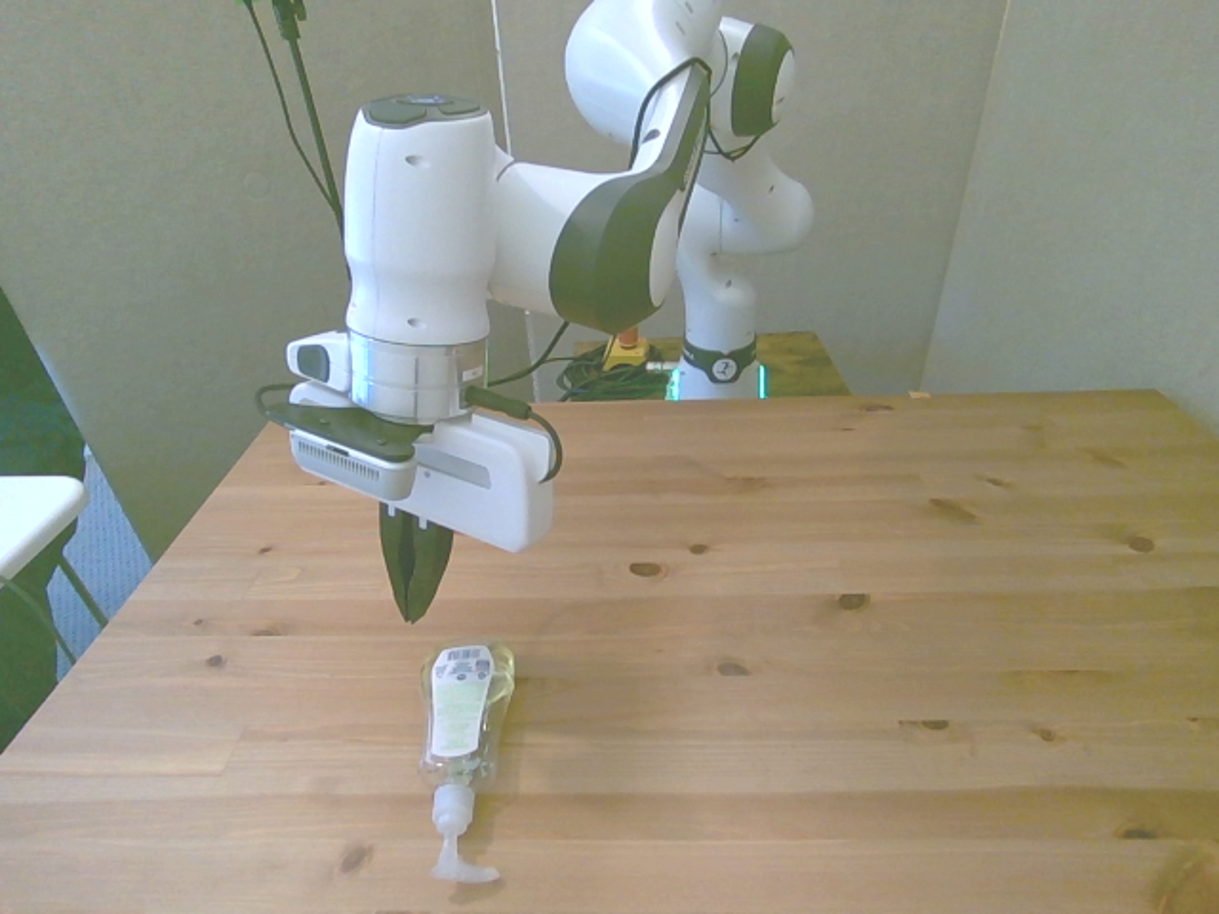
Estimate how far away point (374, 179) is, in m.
0.395
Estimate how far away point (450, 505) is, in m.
0.478
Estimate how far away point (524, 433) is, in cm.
45.1
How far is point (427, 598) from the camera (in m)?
0.552
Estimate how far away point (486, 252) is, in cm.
43.4
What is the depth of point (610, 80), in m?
0.581
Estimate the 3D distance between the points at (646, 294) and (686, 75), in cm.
20.3
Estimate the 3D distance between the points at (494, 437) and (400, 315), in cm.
8.7
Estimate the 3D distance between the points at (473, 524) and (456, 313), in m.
0.132
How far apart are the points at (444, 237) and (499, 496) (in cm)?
15.3
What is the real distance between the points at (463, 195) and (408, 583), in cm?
27.1
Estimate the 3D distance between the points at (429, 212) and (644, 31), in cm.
28.4
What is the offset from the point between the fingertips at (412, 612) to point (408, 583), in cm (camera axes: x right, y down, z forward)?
0.4, -2.6, -2.5
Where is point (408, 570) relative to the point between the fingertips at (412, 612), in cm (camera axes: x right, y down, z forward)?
0.5, -3.6, -3.0
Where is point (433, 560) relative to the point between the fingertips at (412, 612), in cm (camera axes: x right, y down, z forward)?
2.2, -4.2, -2.6
